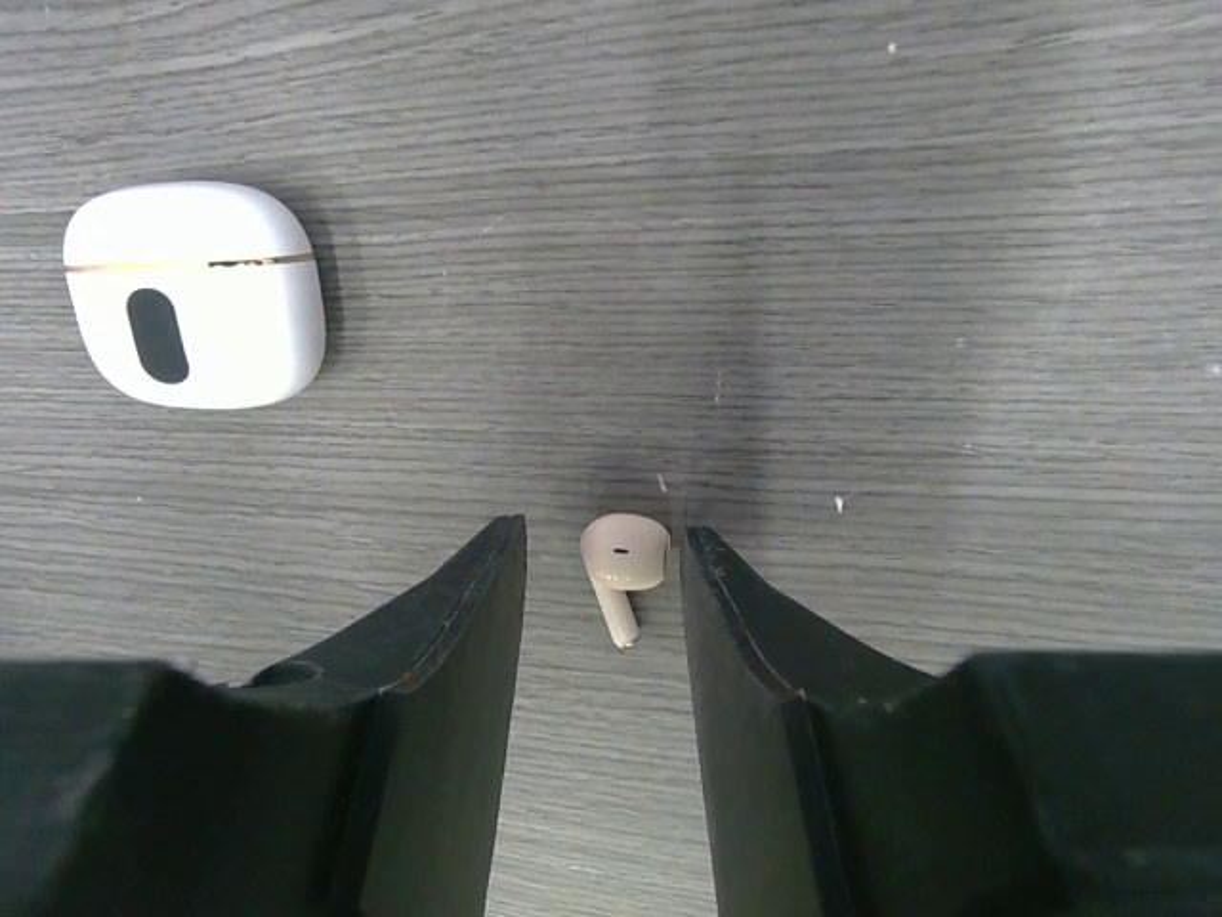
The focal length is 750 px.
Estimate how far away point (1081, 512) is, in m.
0.131
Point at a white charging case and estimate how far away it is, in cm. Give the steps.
Pixel: (193, 276)
Edges: (77, 313), (317, 279)
Apparent size = √((317 − 77)² + (313 − 279)²) = 242 px
Actual size ≈ 4.9 cm
Distance from the camera = focal length × actual size ÷ apparent size = 750 × 4.9 ÷ 242 = 15.2 cm
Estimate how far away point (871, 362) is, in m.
0.133
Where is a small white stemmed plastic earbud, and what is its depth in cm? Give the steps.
Pixel: (625, 545)
Edges: (594, 589), (666, 564)
Apparent size = √((666 − 594)² + (589 − 564)²) = 76 px
Actual size ≈ 1.6 cm
Distance from the camera = focal length × actual size ÷ apparent size = 750 × 1.6 ÷ 76 = 15.8 cm
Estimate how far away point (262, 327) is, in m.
0.143
